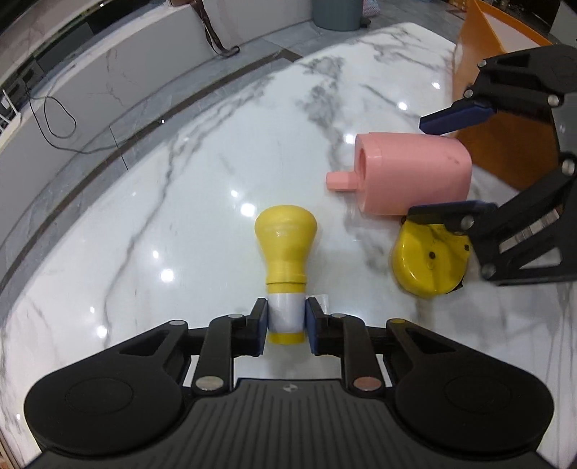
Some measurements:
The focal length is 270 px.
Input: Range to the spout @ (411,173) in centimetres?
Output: 14.9 centimeters.
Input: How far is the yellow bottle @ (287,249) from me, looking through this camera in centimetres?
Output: Looks like 15.1 centimeters.
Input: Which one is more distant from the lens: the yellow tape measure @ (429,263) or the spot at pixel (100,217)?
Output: The spot at pixel (100,217) sits farther back.
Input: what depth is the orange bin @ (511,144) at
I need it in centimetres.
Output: 15.9 centimeters, roughly.
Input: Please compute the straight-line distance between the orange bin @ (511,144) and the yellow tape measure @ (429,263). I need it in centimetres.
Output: 13.8 centimeters
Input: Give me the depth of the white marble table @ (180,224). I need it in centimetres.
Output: About 20.3 centimeters from the camera.
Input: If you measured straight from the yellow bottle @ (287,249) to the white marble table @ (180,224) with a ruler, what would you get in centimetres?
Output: roughly 10.2 centimeters
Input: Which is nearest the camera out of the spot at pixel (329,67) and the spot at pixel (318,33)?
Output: The spot at pixel (329,67) is closest.
